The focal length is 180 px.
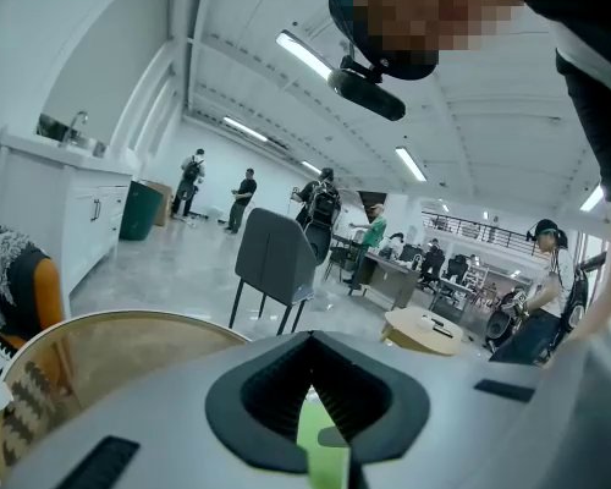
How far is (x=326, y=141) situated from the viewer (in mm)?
4011

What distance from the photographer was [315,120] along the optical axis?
3322mm

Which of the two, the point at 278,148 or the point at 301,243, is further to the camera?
the point at 278,148

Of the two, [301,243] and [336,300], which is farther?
[336,300]

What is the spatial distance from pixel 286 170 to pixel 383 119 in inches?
120.43

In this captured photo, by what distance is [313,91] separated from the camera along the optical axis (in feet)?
8.049

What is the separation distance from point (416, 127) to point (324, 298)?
299.3 cm

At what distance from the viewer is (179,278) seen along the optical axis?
4.792 ft

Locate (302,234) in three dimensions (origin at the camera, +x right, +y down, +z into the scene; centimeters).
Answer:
(-1.3, -4.6, 80.0)

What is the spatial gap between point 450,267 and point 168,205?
607.8 centimetres

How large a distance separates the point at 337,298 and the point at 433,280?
337.5 centimetres

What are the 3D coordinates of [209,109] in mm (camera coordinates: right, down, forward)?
(-2387, -3318, 3642)

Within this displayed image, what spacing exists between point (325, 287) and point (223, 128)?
470.9 centimetres

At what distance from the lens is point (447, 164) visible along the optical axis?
2.860 m

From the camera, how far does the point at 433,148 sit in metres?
2.663

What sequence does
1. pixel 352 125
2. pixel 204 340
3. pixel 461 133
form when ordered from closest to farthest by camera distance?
pixel 204 340 < pixel 461 133 < pixel 352 125

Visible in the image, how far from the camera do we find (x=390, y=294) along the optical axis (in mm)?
2488

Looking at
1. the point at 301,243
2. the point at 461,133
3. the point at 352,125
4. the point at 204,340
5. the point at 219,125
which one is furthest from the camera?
the point at 219,125

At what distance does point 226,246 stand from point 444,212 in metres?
5.367

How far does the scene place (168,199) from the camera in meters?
2.628

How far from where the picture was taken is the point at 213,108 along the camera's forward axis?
3.545m

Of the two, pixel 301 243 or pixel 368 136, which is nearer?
pixel 301 243

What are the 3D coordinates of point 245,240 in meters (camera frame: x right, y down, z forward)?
(-0.313, -0.022, 0.929)
